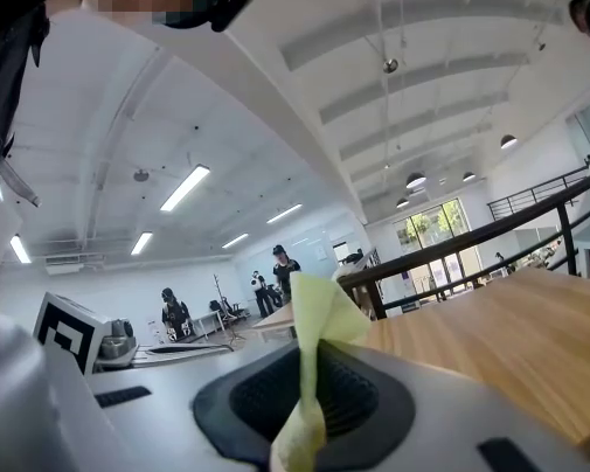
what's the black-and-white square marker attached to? It's on the side of a white box-like object at the left.
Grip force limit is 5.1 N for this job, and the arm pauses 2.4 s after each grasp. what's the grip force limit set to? The grip force limit is 5.1 N.
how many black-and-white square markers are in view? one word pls One
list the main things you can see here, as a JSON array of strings ["yellow cloth", "wooden tabletop", "black railing", "people", "ceiling lights", "black-and-white square marker", "windows"]
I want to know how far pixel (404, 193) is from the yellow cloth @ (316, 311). About 23.3 feet.
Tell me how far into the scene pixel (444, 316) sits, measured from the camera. 1.7 feet from the camera.
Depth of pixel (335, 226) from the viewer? 18.3 feet or so.
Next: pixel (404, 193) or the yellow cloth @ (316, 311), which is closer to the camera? I'd say the yellow cloth @ (316, 311).
